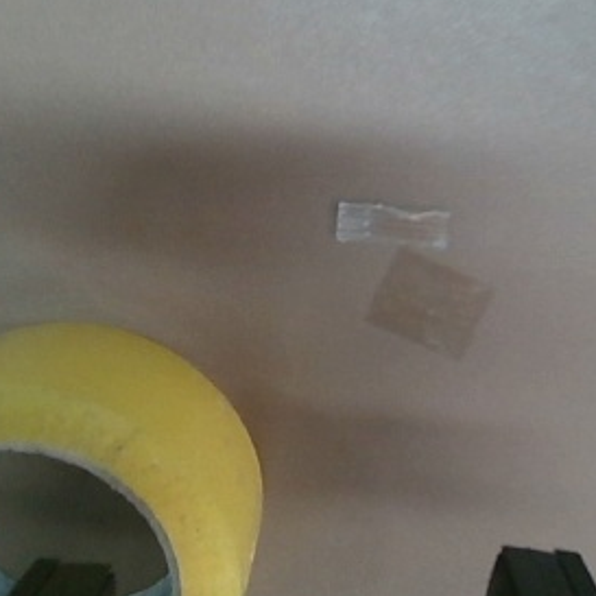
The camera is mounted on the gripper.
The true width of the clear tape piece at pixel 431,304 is 1.2 inches.
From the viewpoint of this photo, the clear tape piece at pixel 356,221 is 9.2 inches away.
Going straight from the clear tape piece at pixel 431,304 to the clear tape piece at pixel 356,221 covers 1.2 inches.
